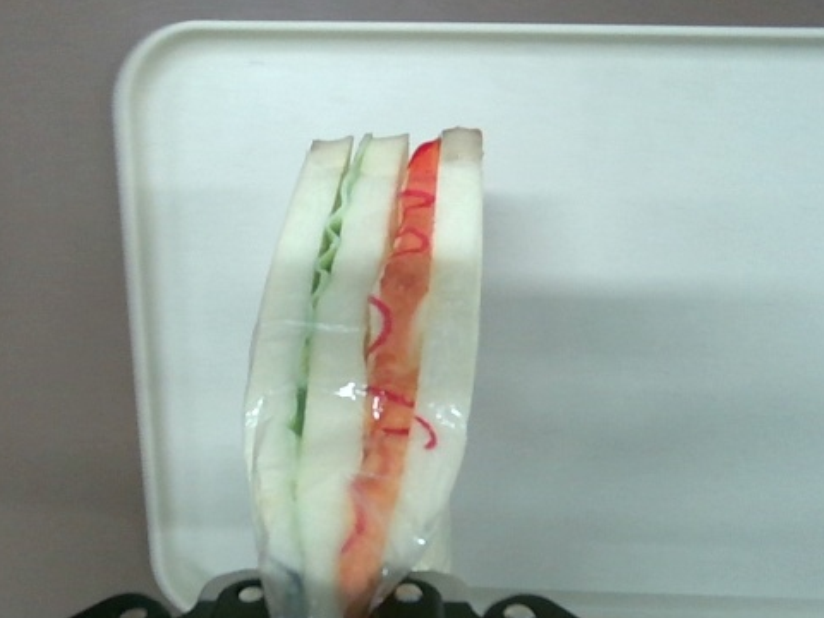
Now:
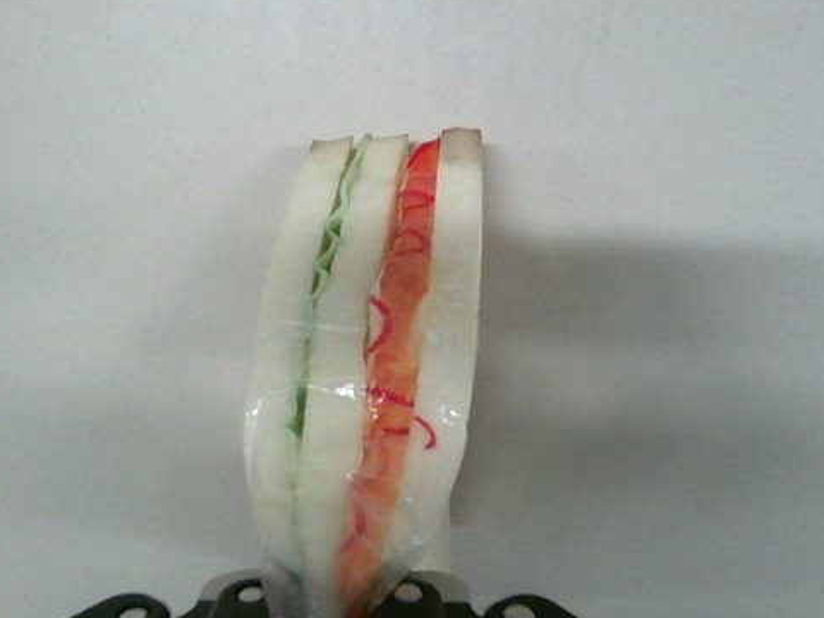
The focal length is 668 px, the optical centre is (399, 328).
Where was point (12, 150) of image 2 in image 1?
[267, 186]
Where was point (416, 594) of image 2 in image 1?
on the gripper
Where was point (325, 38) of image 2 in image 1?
[508, 99]
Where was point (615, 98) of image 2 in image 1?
[716, 135]
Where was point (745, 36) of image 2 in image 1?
[807, 90]
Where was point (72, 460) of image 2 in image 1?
hidden
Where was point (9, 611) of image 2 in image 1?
[230, 558]
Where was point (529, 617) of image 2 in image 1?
on the gripper
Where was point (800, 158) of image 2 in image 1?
out of view
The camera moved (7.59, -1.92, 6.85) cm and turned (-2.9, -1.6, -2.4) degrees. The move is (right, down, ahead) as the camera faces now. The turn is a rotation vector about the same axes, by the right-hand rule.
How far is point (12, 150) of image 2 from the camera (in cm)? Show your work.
Match in image 1: (267, 186)
Lens distortion: small
With the camera's turn undone = (267, 186) rotated by (2.9, 1.6, 2.4) degrees = (292, 146)
Disparity in x = 292 - 12 = 280 px
Pixels from centre = 292 - 399 = -107 px
Depth = (focal length × move right - pixels from centre × move ahead) / disparity = (668 × 7.59 - (-107) × 6.85) / 280 = (5070.12 - (-732.95)) / 280 = 5803.07 / 280 = 20.7 cm
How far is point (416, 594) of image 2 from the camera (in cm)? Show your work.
Match in image 1: it moves with the camera, so can't triangulate
Depth by eye ≈ 11.7 cm
